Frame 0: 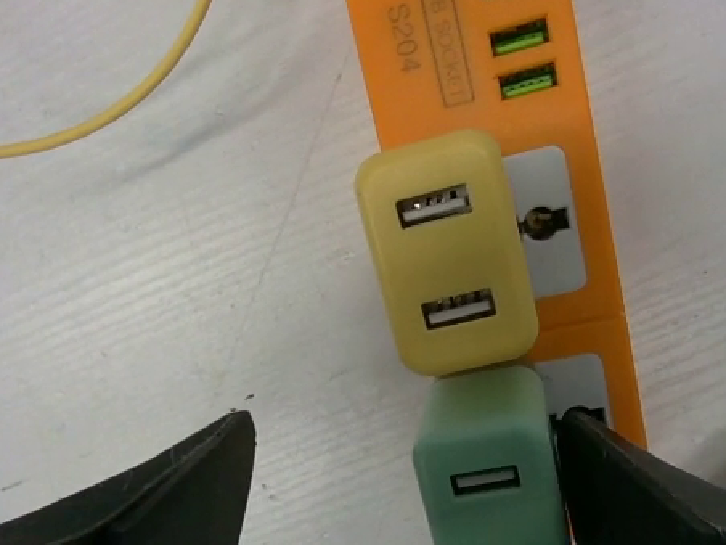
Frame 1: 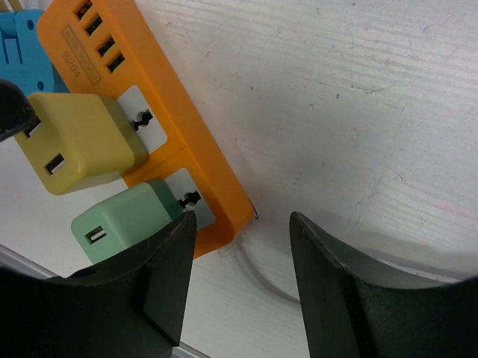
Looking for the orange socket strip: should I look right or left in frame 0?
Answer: Right.
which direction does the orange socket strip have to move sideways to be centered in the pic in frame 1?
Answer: Right.
